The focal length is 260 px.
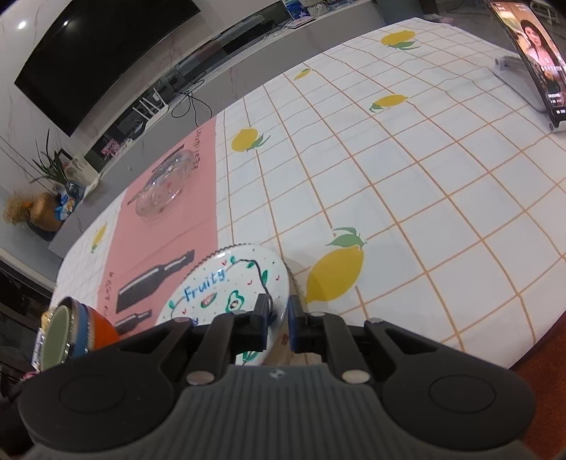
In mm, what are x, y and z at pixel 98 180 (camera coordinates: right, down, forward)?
(-1209, -391, 1456)

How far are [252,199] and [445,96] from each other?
0.832 ft

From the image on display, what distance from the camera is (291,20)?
1.200m

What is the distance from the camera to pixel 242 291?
18.2cm

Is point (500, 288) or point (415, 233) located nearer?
point (500, 288)

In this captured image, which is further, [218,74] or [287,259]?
[218,74]

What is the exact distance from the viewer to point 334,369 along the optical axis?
6.1 centimetres

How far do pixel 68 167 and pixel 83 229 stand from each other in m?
0.504

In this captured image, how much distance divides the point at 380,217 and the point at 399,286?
0.059 meters

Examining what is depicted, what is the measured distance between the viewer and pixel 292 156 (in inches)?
11.51

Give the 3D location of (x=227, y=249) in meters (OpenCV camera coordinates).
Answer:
(-0.040, 0.008, 0.206)

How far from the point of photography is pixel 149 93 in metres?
1.324

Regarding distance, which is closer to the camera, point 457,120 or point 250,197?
point 457,120

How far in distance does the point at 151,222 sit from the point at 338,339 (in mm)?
392

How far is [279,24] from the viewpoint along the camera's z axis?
4.085ft

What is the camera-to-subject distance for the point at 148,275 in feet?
1.048

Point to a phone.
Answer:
(534,57)

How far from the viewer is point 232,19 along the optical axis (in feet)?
3.741
